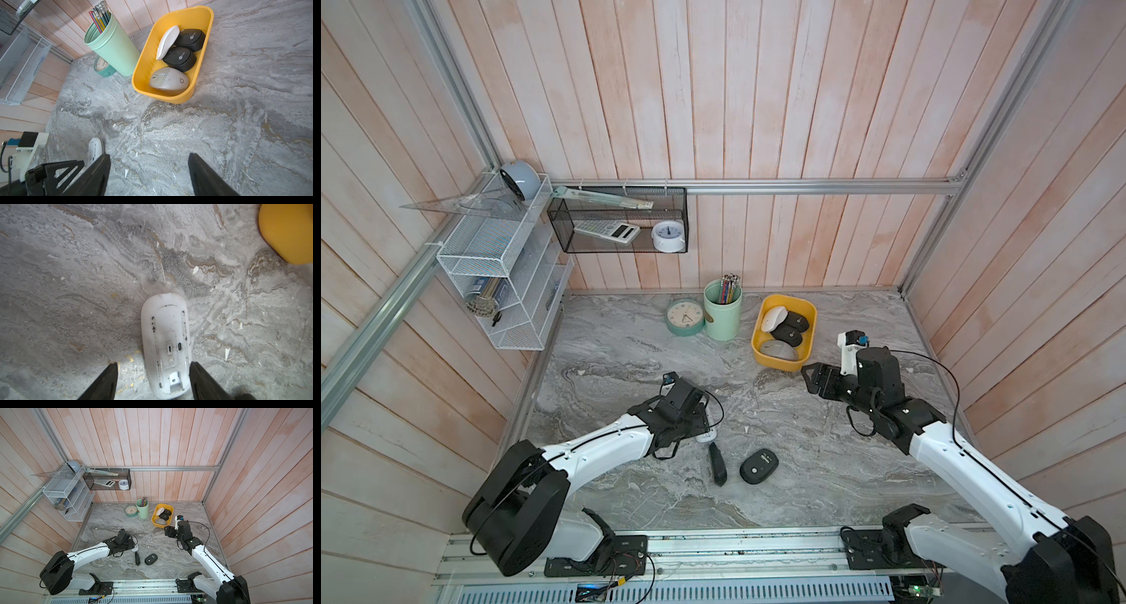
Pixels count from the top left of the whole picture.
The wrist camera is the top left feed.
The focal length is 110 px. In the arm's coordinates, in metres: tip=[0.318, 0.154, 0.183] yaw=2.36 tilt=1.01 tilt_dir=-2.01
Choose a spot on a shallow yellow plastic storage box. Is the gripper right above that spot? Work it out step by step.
Shallow yellow plastic storage box: pixel (179, 100)
Spot straight below the gripper: (188, 156)
Error right in the image ~ 0.004 m
Error up in the image ~ 0.103 m
Image right, in the arm's axes = (cos(yaw), sin(yaw)) = (cos(2.36), sin(2.36)) = (-0.710, 0.704)
Image up, in the arm's axes = (-sin(yaw), cos(yaw)) = (-0.704, -0.710)
Move = error right * image right + error up * image up = 0.004 * (-0.710, 0.704) + 0.103 * (-0.704, -0.710) = (-0.075, -0.070) m
Target = tip + move = (0.318, 0.154) + (-0.075, -0.070) = (0.243, 0.084) m
Length of the move = sqrt((-0.075)**2 + (-0.070)**2) = 0.103 m
Lined up (within 0.02 m)? 0.103 >= 0.02, so no
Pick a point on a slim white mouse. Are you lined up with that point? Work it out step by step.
Slim white mouse: pixel (166, 42)
Spot straight below the gripper: (188, 156)
Error right in the image ~ -0.012 m
Error up in the image ~ 0.271 m
Image right, in the arm's axes = (cos(yaw), sin(yaw)) = (cos(2.36), sin(2.36)) = (-0.710, 0.704)
Image up, in the arm's axes = (-sin(yaw), cos(yaw)) = (-0.704, -0.710)
Move = error right * image right + error up * image up = -0.012 * (-0.710, 0.704) + 0.271 * (-0.704, -0.710) = (-0.182, -0.201) m
Target = tip + move = (0.318, 0.154) + (-0.182, -0.201) = (0.136, -0.047) m
Length of the move = sqrt((-0.182)**2 + (-0.201)**2) = 0.271 m
Lined up (within 0.02 m)? 0.271 >= 0.02, so no
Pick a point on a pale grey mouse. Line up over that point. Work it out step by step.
Pale grey mouse: pixel (169, 80)
Spot straight below the gripper: (188, 156)
Error right in the image ~ -0.016 m
Error up in the image ~ 0.157 m
Image right, in the arm's axes = (cos(yaw), sin(yaw)) = (cos(2.36), sin(2.36)) = (-0.710, 0.704)
Image up, in the arm's axes = (-sin(yaw), cos(yaw)) = (-0.704, -0.710)
Move = error right * image right + error up * image up = -0.016 * (-0.710, 0.704) + 0.157 * (-0.704, -0.710) = (-0.099, -0.123) m
Target = tip + move = (0.318, 0.154) + (-0.099, -0.123) = (0.219, 0.031) m
Length of the move = sqrt((-0.099)**2 + (-0.123)**2) = 0.158 m
Lined up before moving (within 0.02 m)? 0.158 >= 0.02, so no
